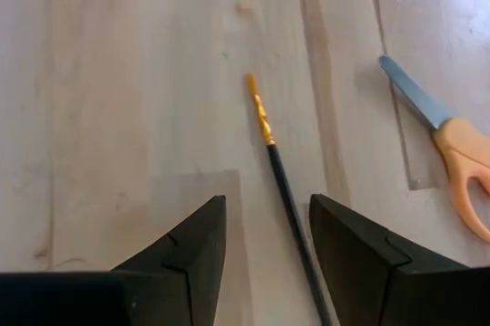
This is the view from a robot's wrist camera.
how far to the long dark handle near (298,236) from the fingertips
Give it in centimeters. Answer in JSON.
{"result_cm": 4.1}
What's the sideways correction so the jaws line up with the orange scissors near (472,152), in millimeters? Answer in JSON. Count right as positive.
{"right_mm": 105}
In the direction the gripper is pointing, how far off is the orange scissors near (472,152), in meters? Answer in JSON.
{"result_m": 0.046}
